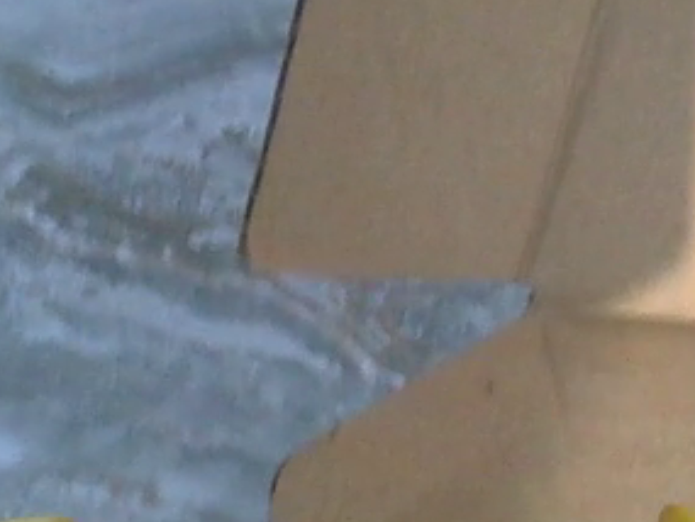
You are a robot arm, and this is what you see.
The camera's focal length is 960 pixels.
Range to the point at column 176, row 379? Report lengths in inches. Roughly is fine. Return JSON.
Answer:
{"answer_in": 10}
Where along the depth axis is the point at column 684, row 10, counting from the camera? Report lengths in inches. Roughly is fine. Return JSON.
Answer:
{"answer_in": 5}
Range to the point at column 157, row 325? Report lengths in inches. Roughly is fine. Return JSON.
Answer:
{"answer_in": 11}
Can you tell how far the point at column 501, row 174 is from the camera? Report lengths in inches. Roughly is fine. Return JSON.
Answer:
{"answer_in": 5}
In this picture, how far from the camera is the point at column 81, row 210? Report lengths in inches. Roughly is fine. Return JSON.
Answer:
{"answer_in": 11}
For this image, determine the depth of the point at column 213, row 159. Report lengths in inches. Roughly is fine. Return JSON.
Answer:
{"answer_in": 12}
